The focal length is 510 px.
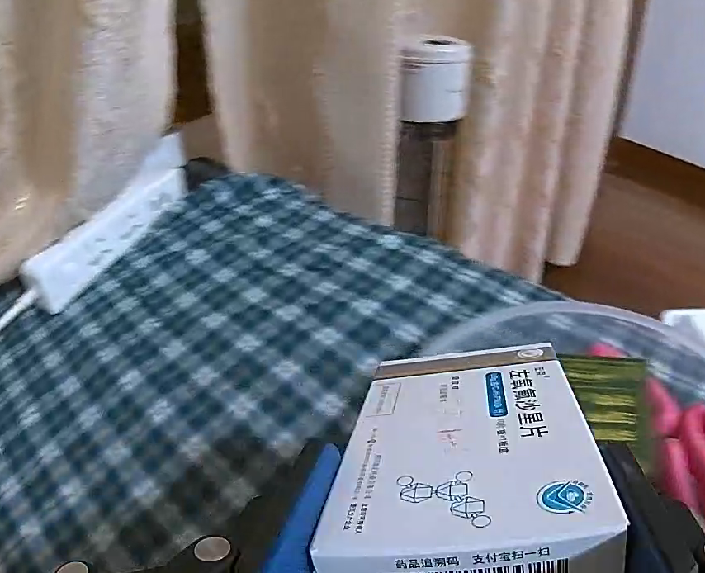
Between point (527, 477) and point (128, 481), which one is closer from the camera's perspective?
point (527, 477)

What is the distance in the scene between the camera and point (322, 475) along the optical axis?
0.340ft

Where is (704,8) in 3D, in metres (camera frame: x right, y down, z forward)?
(1.502, -1.326, 1.650)

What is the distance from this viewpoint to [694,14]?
66.92 inches

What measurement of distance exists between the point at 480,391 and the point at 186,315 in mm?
275

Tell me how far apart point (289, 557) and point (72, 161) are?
366 millimetres

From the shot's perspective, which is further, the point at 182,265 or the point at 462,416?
the point at 182,265

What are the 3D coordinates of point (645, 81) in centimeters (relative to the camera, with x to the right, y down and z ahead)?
(136.5, -103.7, 202.9)

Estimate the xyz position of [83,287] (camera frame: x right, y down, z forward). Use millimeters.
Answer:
(-236, -2, 399)

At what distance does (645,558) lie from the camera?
0.216 ft

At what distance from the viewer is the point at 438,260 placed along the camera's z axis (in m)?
0.396

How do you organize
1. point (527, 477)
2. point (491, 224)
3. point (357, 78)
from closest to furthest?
1. point (527, 477)
2. point (357, 78)
3. point (491, 224)

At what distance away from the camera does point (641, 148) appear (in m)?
2.211

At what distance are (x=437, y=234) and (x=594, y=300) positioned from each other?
3.077 ft

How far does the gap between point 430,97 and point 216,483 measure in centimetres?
50.9

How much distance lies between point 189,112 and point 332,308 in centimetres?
34.8

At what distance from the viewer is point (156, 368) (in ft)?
1.055

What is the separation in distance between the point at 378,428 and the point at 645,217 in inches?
86.22

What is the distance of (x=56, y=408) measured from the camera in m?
0.297

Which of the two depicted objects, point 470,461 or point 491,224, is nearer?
point 470,461

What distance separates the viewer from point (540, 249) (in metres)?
1.360

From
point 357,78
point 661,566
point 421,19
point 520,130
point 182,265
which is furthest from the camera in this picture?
point 520,130

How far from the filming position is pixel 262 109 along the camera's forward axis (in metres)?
0.583
